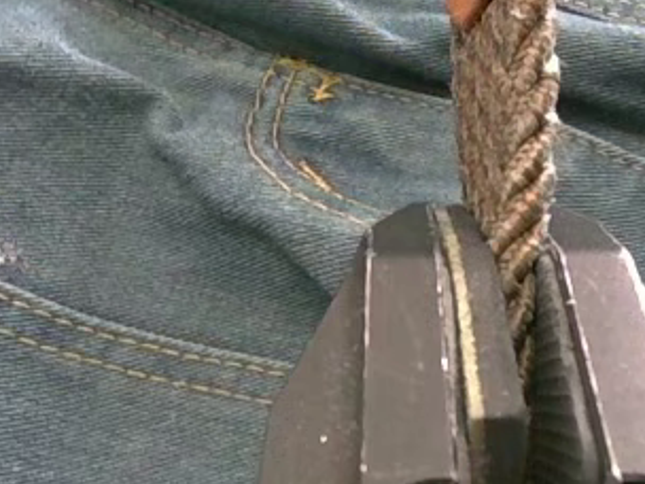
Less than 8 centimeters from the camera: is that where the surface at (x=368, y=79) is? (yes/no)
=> no
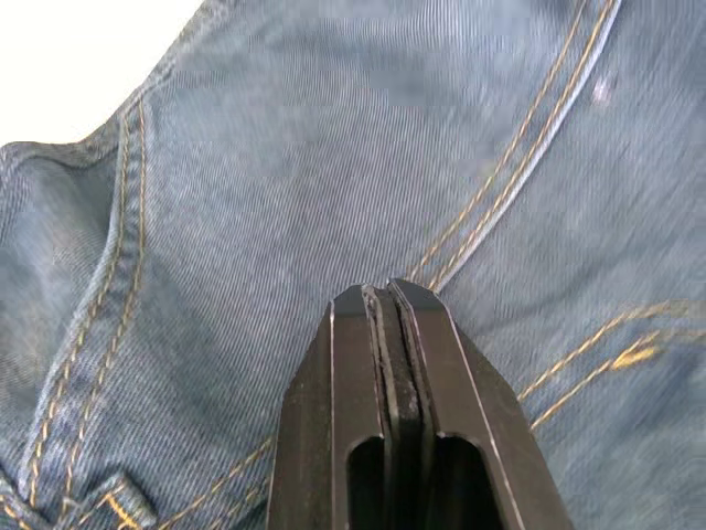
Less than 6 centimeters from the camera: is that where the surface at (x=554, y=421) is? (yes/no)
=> no
